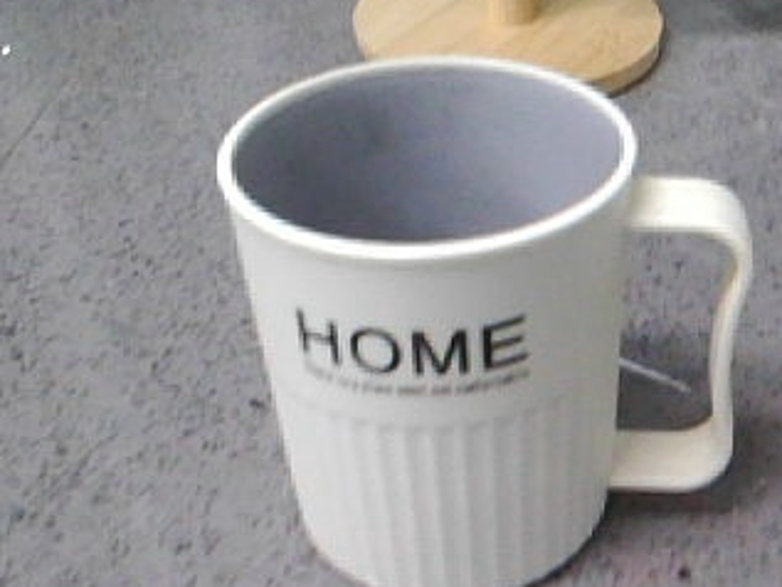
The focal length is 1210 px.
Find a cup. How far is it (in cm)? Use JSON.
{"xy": [432, 324], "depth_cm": 22.3}
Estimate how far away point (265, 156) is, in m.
0.255
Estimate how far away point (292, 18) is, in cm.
53.6
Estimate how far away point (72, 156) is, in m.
0.439
